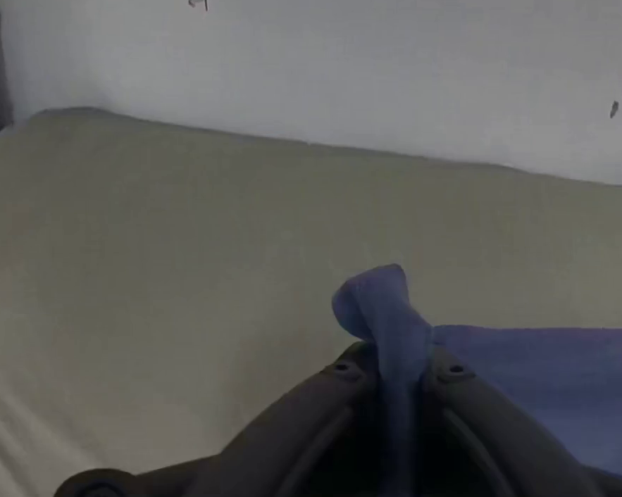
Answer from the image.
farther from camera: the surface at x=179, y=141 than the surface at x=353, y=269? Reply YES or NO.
YES.
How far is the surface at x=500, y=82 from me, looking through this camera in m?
0.722
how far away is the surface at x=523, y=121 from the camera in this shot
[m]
0.769
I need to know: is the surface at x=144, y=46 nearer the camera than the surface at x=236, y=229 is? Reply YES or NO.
NO.
